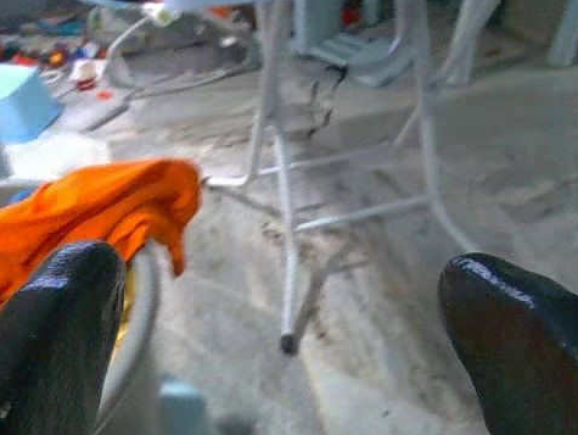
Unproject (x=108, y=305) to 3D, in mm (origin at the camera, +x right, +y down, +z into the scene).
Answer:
(-33, 16, 89)

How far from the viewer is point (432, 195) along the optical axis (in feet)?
3.78

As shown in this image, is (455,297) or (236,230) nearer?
(455,297)

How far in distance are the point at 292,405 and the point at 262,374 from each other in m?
0.09

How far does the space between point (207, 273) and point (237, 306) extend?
128 mm

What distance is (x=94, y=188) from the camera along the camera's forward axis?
372mm

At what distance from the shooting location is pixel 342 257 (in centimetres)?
120.7

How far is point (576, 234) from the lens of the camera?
4.165 feet

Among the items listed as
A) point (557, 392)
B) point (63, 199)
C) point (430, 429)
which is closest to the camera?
point (557, 392)

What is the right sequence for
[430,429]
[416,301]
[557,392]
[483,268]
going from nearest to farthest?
[557,392]
[483,268]
[430,429]
[416,301]

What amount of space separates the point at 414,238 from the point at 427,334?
0.29m

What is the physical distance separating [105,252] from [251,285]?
106.2 cm

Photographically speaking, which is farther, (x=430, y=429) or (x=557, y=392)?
(x=430, y=429)

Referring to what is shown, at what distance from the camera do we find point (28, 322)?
0.212ft

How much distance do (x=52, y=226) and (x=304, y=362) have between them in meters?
0.73

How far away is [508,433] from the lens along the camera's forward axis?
0.269 feet

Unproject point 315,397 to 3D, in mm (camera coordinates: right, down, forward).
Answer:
(51, 346, 934)

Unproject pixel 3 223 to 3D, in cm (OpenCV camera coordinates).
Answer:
(-20.8, 0.4, 34.7)

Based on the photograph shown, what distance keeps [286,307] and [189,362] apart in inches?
9.02

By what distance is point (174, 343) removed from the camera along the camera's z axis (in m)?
1.02

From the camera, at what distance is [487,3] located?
88.4cm

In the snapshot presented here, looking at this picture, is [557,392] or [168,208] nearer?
[557,392]

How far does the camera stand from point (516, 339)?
0.08 meters
